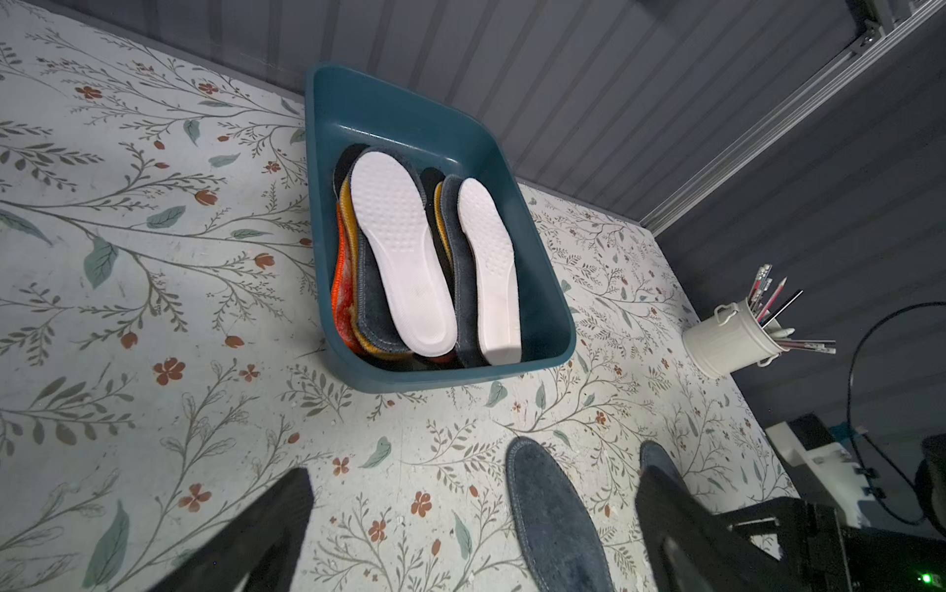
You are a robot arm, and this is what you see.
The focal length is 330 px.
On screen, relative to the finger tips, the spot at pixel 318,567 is lower.
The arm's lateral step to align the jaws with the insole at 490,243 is 2.1cm to the right.
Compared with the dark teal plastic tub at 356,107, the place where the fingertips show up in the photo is lower.
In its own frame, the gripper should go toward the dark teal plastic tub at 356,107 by 14.2cm to the left and 9.7cm up.
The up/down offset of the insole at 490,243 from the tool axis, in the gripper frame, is 3.3cm down.
